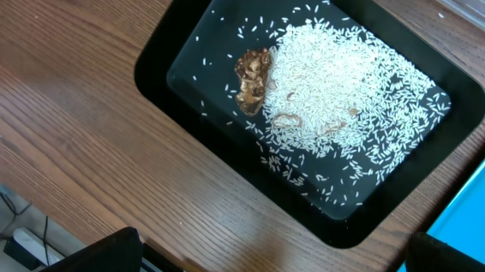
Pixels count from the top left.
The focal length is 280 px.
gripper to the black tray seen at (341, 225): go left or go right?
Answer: Right, I think.
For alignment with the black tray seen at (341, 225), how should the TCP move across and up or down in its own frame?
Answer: To line the gripper up with the black tray seen at (341, 225) in its own frame, it should move 6.9cm to the right and 12.9cm down.
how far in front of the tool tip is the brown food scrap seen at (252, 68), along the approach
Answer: It's 18.9cm.
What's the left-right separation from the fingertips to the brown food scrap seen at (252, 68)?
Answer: Roughly 2.1cm to the left for the brown food scrap seen at (252, 68).
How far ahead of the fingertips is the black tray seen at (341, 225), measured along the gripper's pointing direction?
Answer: 15.2cm or so.
